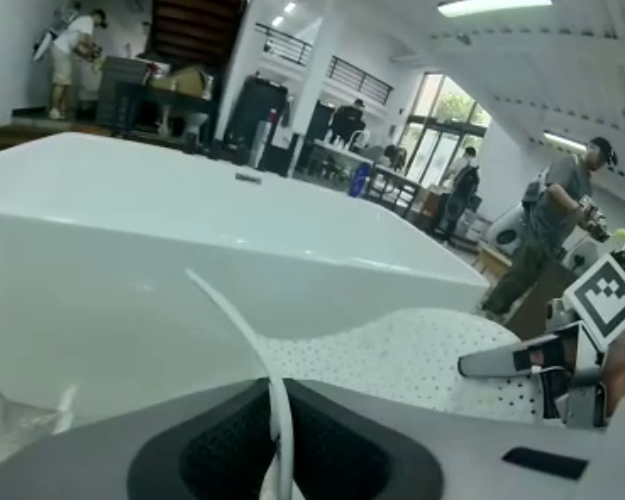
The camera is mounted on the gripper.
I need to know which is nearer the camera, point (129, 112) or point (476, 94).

Point (129, 112)

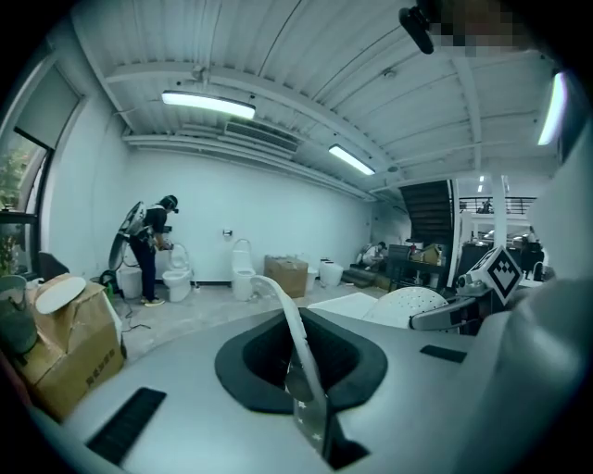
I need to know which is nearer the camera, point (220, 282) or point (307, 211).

Point (220, 282)

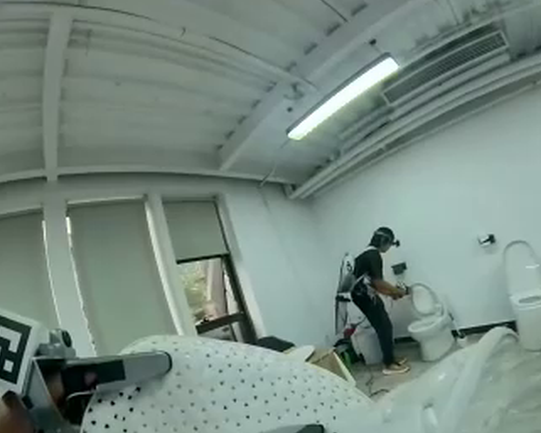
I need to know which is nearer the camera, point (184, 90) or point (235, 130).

Point (184, 90)

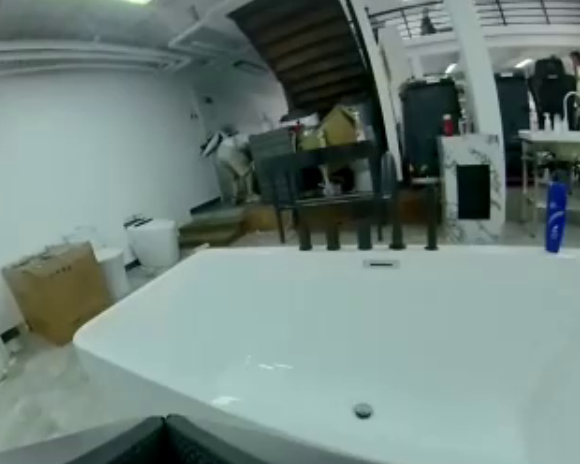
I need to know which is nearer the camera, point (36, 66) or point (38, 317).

Point (38, 317)

